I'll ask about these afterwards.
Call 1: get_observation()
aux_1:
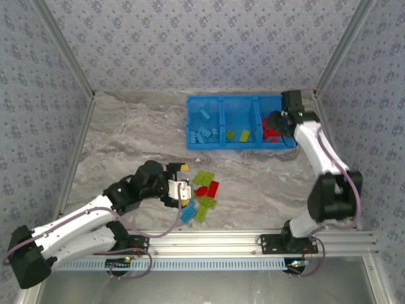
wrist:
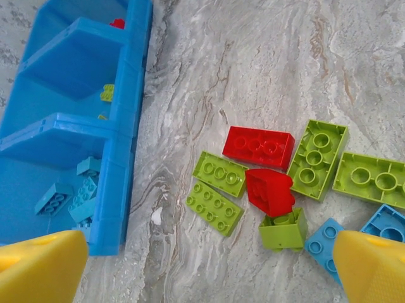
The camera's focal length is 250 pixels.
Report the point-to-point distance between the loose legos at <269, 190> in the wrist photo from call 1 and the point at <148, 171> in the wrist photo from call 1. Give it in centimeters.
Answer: 20
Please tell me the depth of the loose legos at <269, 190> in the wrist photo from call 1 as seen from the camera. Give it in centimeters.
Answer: 19
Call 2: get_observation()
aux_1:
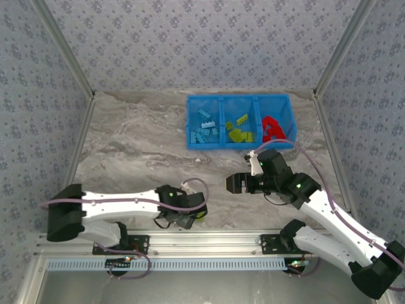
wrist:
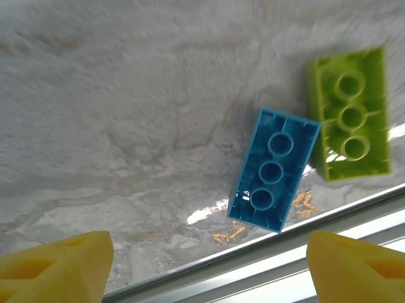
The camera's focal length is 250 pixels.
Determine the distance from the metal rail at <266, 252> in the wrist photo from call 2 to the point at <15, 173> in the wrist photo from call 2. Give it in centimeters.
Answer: 19
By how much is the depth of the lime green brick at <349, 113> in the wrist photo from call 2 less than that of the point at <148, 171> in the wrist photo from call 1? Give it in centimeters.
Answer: 21
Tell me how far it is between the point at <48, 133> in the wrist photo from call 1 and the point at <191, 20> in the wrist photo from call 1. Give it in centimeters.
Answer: 27
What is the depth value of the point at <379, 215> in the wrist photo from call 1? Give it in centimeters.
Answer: 17
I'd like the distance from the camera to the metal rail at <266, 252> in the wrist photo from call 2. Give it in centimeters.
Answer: 17
